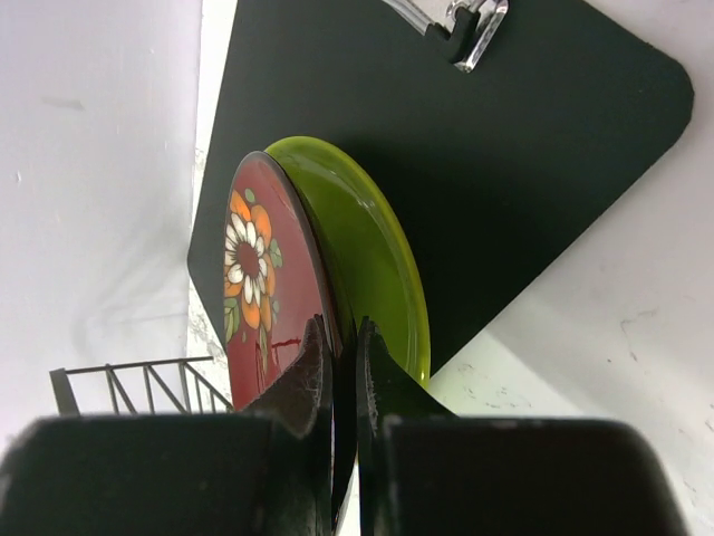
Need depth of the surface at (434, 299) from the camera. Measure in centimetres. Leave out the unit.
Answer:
16.4
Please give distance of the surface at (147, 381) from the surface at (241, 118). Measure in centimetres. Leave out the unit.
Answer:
25.7
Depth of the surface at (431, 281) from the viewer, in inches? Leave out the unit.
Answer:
6.5
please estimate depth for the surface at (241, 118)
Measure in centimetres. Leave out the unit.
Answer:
25.9
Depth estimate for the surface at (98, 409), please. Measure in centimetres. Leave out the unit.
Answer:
42.8
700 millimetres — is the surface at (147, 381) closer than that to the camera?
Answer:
yes
